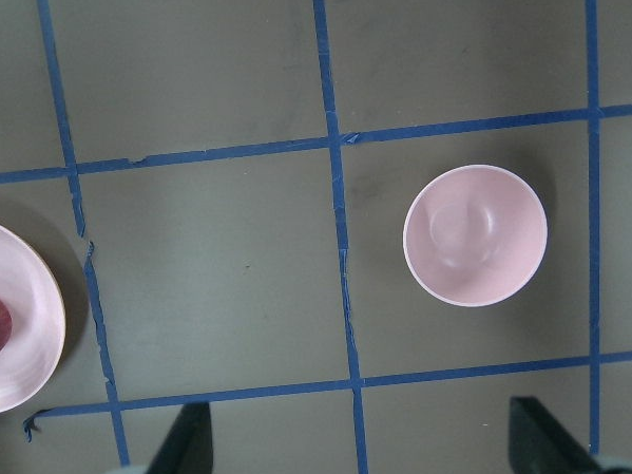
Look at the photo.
Relative to the camera, point (482, 77) sits at a depth of 43.0 centimeters.
Relative to the camera, point (624, 157) sits at a depth of 44.1 centimeters.
From the lens, point (218, 285) is about 46.7 centimeters away.
The distance from the camera to point (448, 221) is 45.0 centimeters.
From where the picture was taken, point (167, 15) is about 42.4 centimeters away.
The estimated depth of point (366, 129) from the camera is 44.0 centimeters.
